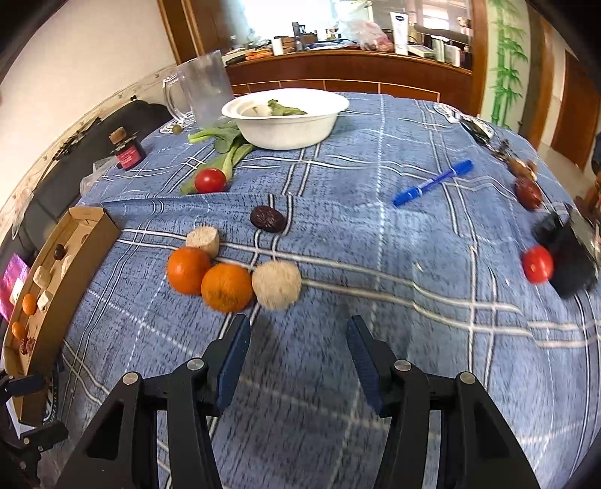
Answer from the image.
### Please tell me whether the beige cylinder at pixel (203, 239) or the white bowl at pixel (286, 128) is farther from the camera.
The white bowl.

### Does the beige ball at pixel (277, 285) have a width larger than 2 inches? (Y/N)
N.

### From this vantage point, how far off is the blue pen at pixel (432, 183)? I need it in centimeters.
18.1 centimeters.

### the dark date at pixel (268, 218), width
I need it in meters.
0.019 meters.

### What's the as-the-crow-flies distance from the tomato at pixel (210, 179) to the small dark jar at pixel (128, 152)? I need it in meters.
0.304 meters.

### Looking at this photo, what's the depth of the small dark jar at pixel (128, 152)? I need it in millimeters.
325 millimeters.

